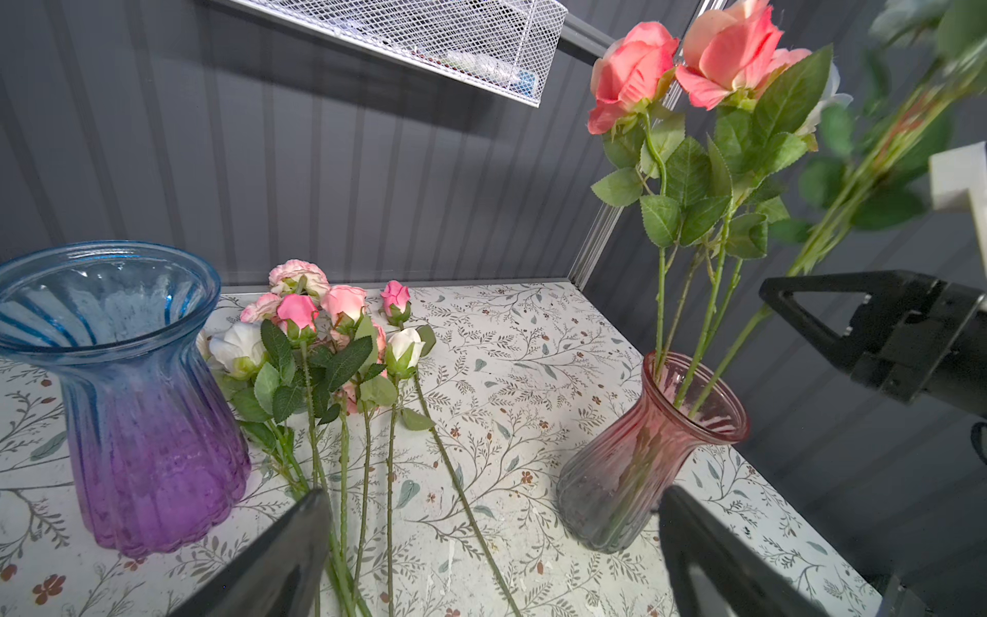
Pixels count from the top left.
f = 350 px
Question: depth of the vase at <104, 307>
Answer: It's roughly 0.223 m from the lens.

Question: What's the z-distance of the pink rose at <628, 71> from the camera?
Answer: Roughly 0.288 m.

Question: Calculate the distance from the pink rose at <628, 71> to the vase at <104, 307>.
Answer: Close to 0.413 m.

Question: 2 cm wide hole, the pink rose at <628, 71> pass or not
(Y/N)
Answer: N

